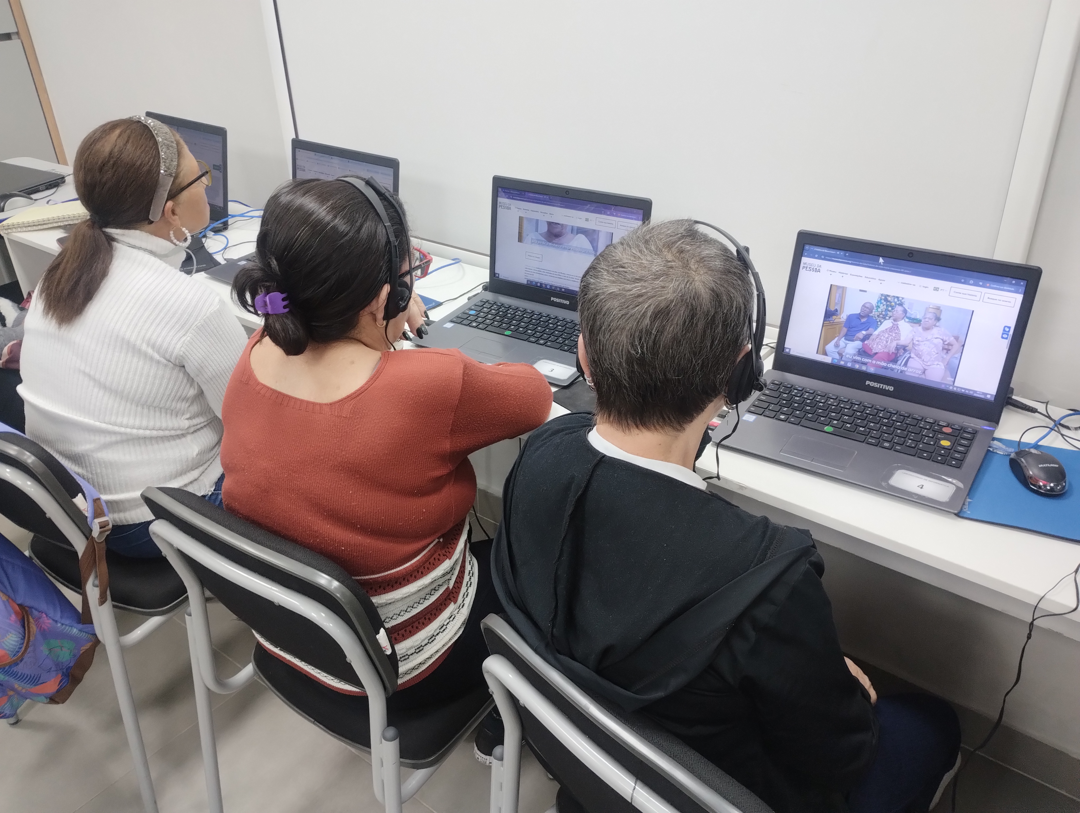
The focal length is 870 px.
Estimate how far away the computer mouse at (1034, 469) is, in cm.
115.9
